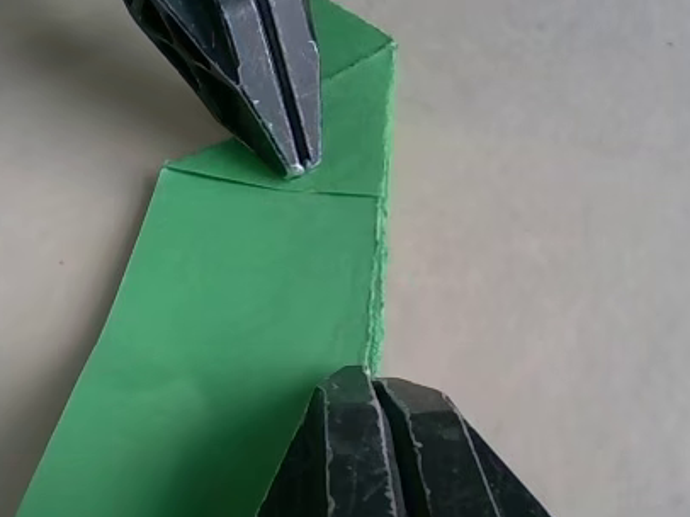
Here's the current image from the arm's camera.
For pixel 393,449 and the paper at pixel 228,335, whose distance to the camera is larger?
the paper at pixel 228,335
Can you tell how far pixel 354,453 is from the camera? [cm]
about 6.9 centimetres
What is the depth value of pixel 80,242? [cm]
about 12.4 centimetres
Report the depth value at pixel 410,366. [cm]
about 10.9 centimetres
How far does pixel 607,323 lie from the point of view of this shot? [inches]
about 4.4 inches
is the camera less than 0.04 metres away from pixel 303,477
no
